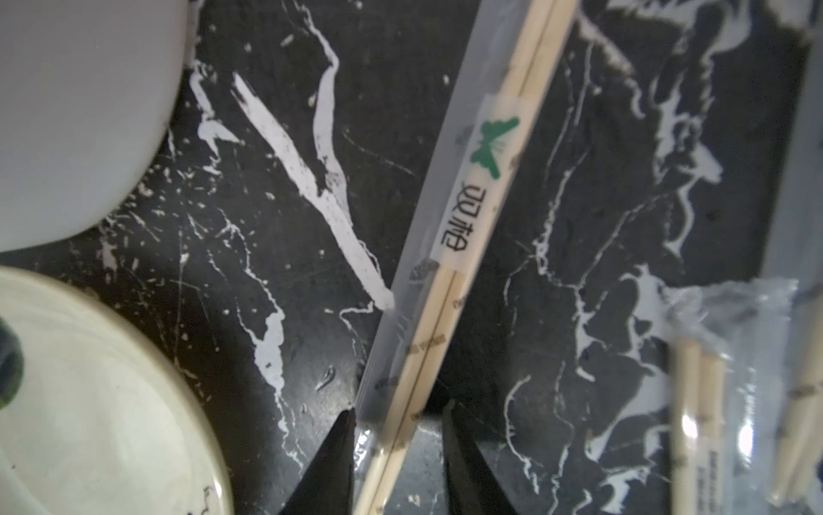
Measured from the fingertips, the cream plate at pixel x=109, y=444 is 12.3 centimeters away.
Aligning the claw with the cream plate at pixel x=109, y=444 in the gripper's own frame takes 12.0 centimeters to the left and 2.4 centimeters down.
